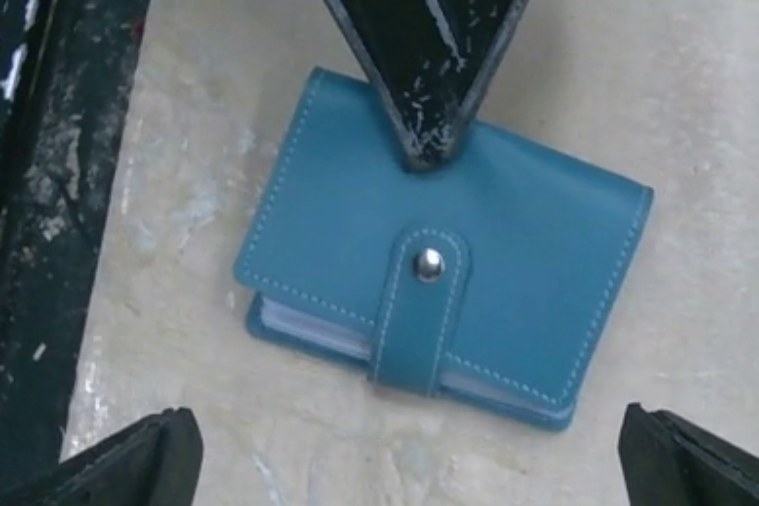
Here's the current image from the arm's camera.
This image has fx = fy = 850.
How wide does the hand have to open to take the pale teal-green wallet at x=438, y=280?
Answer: 10.5 cm
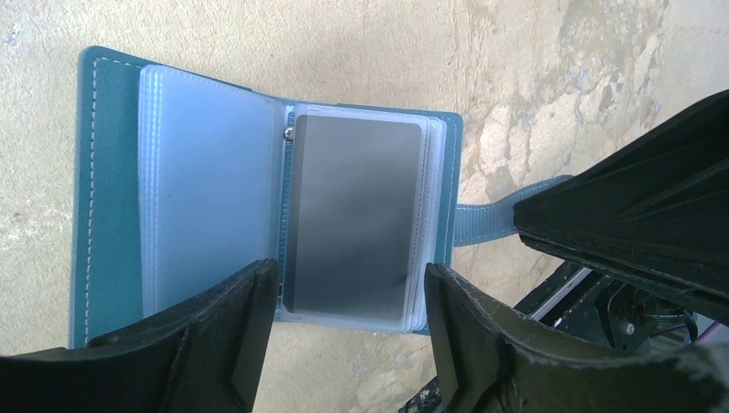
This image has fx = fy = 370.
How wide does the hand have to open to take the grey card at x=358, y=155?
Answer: 5.3 cm
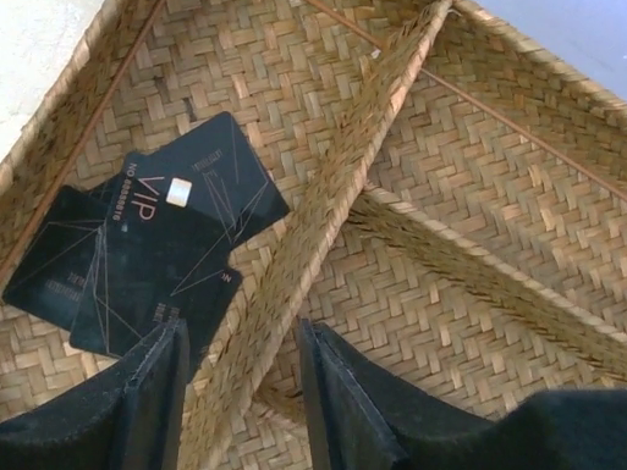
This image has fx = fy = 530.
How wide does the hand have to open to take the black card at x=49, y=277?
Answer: 2.5 cm
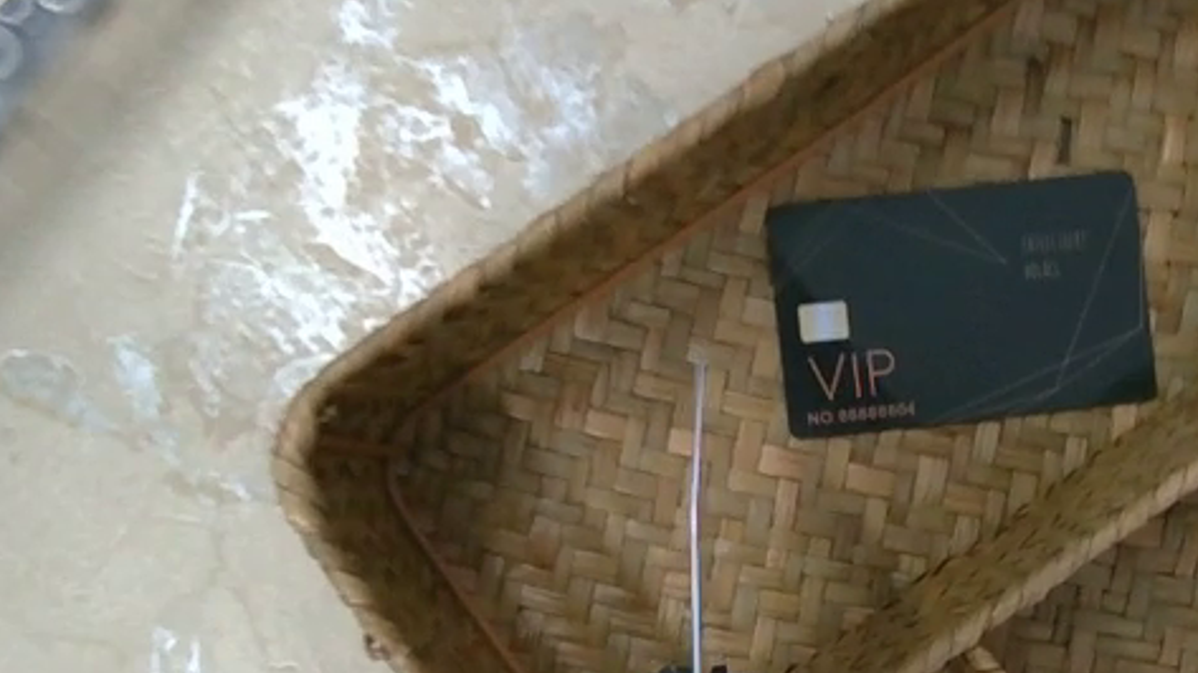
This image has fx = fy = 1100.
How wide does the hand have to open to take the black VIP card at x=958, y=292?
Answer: 5.3 cm
